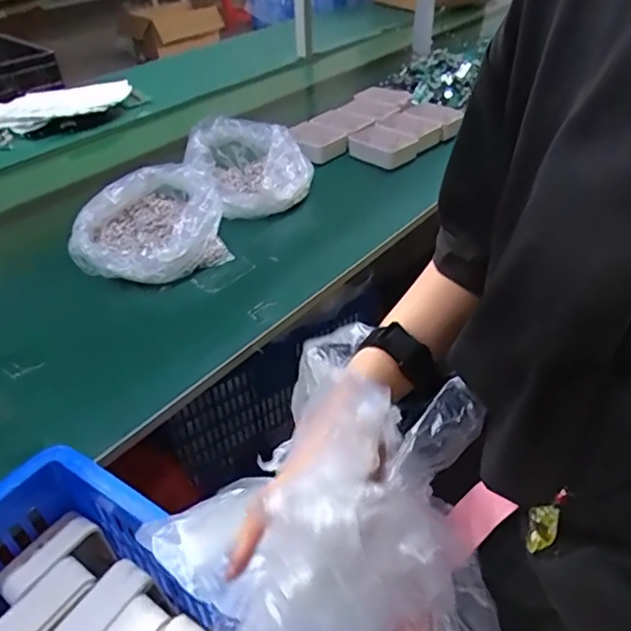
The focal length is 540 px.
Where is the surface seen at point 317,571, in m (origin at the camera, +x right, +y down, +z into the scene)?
(0.001, 0.146, 0.310)

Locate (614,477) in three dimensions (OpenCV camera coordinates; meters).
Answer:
(0.116, 0.063, 0.210)

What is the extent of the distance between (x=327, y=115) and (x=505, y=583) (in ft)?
3.479

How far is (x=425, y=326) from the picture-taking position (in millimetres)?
384

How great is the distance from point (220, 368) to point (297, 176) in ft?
1.436

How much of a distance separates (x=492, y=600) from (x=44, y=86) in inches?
66.00

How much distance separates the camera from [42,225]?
3.317 feet

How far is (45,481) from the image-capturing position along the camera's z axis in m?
0.541

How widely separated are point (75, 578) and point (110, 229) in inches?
22.04

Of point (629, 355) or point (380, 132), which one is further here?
point (380, 132)

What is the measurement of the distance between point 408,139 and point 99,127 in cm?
72.9

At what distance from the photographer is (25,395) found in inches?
27.02

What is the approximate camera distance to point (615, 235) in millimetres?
196

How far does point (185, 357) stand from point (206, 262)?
15.8 centimetres

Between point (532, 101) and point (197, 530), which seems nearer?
point (532, 101)

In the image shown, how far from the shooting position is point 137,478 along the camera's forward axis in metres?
1.137

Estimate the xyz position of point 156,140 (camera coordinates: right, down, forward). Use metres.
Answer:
(-0.422, -0.465, 1.442)

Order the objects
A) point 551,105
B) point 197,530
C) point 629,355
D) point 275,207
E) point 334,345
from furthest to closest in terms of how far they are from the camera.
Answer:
1. point 275,207
2. point 334,345
3. point 197,530
4. point 551,105
5. point 629,355

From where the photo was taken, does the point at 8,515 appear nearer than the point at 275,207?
Yes

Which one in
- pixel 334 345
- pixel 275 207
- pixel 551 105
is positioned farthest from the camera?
pixel 275 207

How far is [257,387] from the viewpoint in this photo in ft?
4.007

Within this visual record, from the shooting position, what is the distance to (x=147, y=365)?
77.6 centimetres

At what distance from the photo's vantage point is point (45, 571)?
51.7 centimetres
